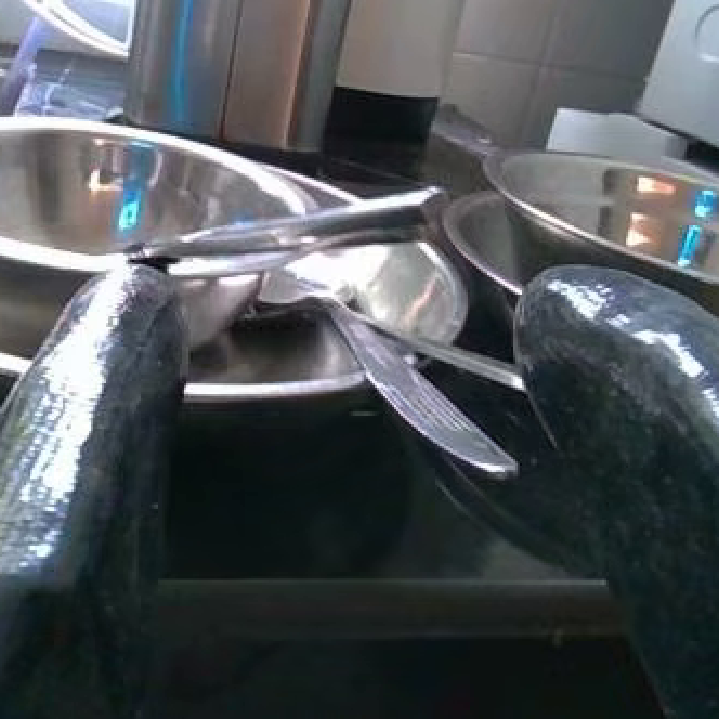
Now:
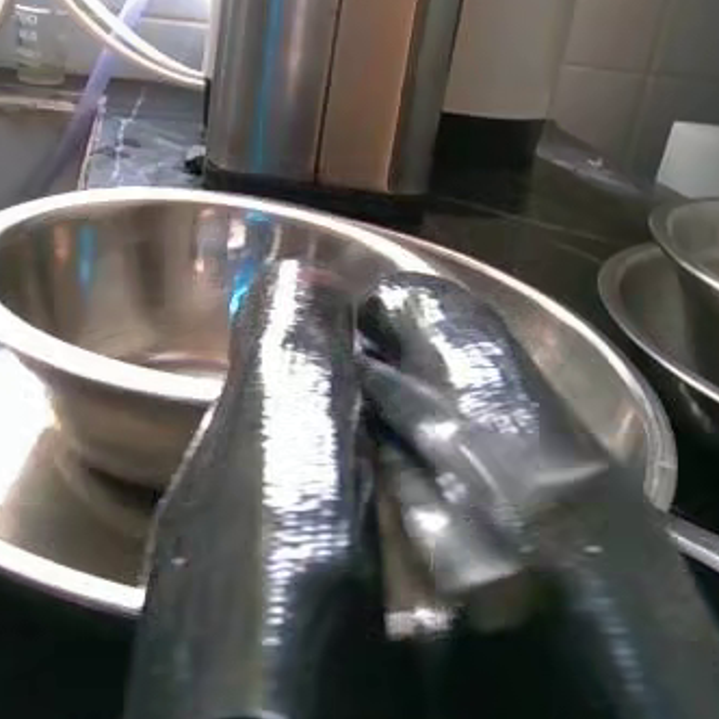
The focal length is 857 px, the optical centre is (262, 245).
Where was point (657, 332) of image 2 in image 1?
[487, 250]
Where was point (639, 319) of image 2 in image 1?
[475, 241]
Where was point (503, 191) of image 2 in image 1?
[397, 159]
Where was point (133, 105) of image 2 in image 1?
[61, 72]
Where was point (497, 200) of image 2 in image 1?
[386, 165]
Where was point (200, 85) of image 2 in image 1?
[124, 56]
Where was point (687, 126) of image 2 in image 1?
[568, 112]
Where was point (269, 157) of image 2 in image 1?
[181, 115]
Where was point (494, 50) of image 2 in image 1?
[391, 33]
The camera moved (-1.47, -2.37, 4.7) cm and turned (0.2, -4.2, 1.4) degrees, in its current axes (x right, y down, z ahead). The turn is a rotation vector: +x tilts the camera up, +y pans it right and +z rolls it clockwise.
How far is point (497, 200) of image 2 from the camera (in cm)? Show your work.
In image 1: (386, 165)
Lens distortion: small
Without the rotation = (386, 165) rotated by (-0.2, 4.2, -1.4) degrees = (449, 163)
Shift in x = 449 − 497 = -48 px
Pixels from centre = 449 − 262 = 187 px
Depth = (focal length × move right − pixels from centre × move ahead) / shift = (857 × (-1.47) − 187 × 4.7) / (-48) = (-1259.79 − 878.9) / (-48) = -2138.69 / (-48) = 44.6 cm
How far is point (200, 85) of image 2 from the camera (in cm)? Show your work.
In image 1: (124, 56)
Lens distortion: small
Without the rotation = (124, 56) rotated by (-0.2, 4.2, -1.4) degrees = (183, 63)
Shift in y = 63 − 85 = -22 px
Pixels from centre = 63 − 245 = -182 px
Depth = (focal length × move down − pixels from centre × move ahead) / shift = (857 × (-2.37) − (-182) × 4.7) / (-22) = (-2031.09 − (-855.4)) / (-22) = -1175.69 / (-22) = 53.4 cm
